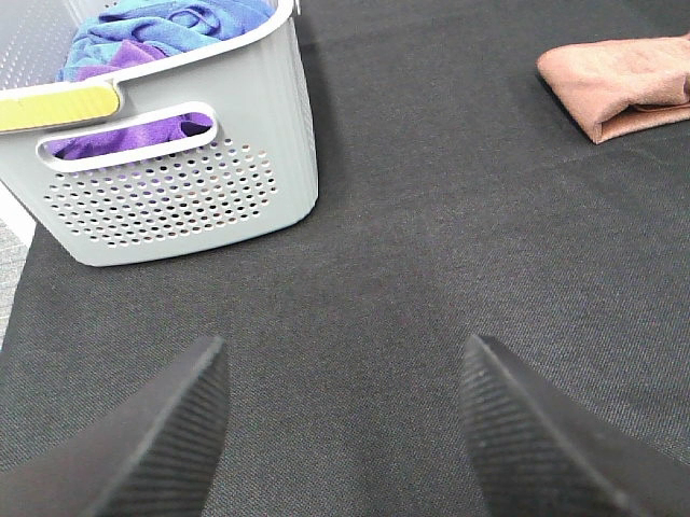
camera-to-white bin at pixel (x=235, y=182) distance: 423 millimeters
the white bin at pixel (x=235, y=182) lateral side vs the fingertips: left
